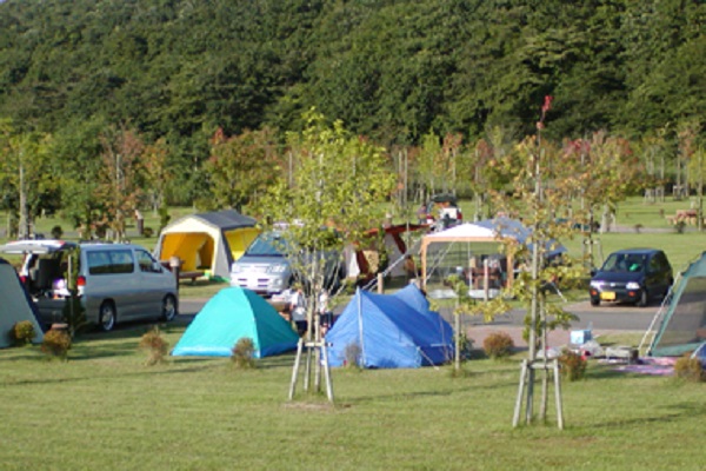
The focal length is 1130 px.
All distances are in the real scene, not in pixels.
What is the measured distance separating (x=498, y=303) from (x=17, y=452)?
4663mm

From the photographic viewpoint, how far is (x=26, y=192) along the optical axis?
4622 centimetres

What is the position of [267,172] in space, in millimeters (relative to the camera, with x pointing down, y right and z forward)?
(-2716, -3680, 48531)

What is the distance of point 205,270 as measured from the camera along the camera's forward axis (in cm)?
3369

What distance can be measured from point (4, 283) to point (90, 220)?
23955 millimetres

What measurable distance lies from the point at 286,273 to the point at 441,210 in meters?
21.5

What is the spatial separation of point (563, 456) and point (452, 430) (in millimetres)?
1480

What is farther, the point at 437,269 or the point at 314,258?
the point at 437,269

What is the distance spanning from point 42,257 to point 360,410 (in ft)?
37.0

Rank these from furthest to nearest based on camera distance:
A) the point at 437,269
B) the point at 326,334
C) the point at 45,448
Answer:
the point at 437,269, the point at 326,334, the point at 45,448

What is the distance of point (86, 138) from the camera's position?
5078 centimetres

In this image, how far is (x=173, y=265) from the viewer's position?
2948 centimetres

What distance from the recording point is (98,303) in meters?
20.6

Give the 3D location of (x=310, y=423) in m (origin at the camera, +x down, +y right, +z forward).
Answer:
(1.88, -0.43, 11.30)

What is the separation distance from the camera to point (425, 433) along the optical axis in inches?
421

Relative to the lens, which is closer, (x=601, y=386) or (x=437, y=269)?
(x=601, y=386)

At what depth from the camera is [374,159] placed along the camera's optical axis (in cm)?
1446

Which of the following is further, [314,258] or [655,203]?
[655,203]

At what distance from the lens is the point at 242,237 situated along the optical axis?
3350cm

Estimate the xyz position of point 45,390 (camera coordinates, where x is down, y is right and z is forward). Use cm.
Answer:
(192, -381, 1393)

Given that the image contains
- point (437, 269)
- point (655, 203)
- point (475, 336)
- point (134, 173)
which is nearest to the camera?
point (475, 336)

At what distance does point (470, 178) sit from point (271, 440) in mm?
56733

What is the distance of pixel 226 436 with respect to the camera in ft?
34.7
